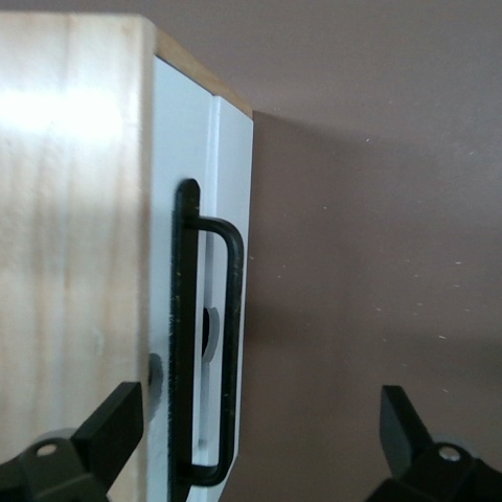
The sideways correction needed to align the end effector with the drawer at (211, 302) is 3.6 centimeters left.
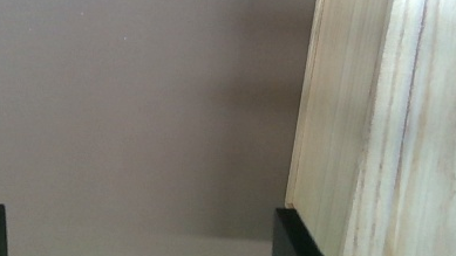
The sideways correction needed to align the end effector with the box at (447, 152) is 27.1 centimeters right.
